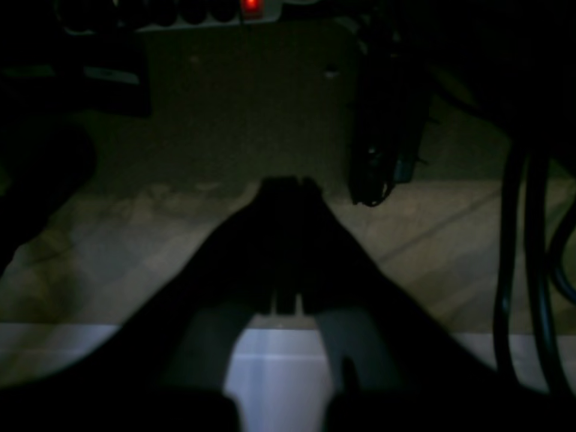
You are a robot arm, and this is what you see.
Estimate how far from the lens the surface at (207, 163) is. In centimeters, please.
The camera is 68.9 cm from the surface at (207, 163).
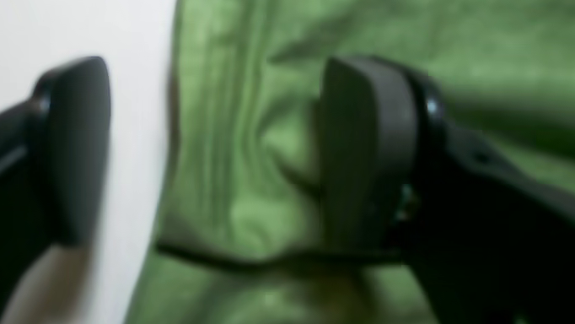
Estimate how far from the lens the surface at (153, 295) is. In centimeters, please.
The camera is 10.7 cm from the surface at (153, 295).
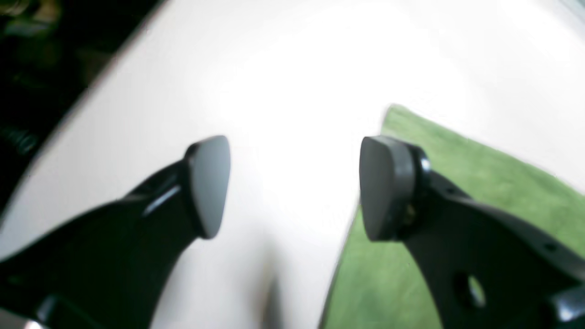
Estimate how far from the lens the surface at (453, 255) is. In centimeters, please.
The camera is 6.7 cm from the surface at (453, 255).
